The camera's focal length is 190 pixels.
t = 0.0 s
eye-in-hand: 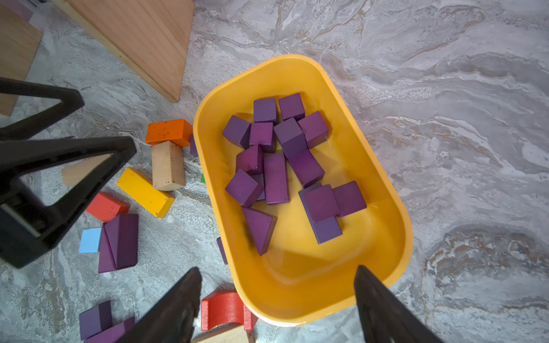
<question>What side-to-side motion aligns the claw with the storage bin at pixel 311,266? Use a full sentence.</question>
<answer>For the fingers to line up with the storage bin at pixel 311,266, the hand should shift 41 millimeters right.</answer>
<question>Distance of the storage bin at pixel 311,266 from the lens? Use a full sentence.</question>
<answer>From the look of it, the storage bin at pixel 311,266 is 223 millimeters from the camera.</answer>
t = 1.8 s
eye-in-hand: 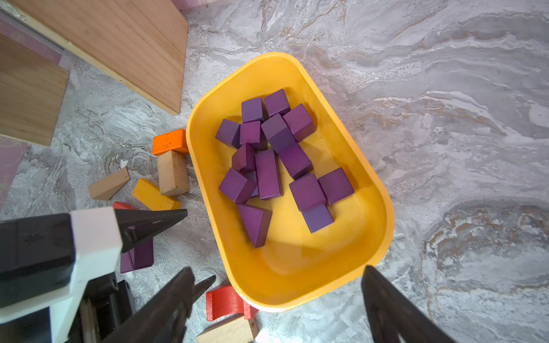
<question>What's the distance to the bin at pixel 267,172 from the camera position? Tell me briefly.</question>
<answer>The depth of the bin at pixel 267,172 is 250 millimeters.</answer>
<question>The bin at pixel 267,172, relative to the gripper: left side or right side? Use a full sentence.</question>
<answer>Compared with the jaws, the bin at pixel 267,172 is off to the left.</answer>
